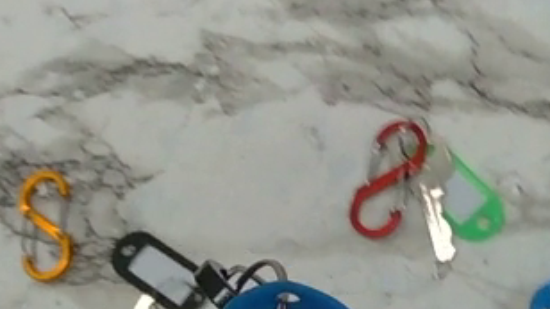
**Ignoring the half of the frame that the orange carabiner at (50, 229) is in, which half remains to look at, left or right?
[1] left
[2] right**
2

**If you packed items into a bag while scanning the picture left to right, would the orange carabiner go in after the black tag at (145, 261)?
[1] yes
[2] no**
2

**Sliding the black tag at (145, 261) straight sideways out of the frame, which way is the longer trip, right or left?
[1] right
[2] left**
1

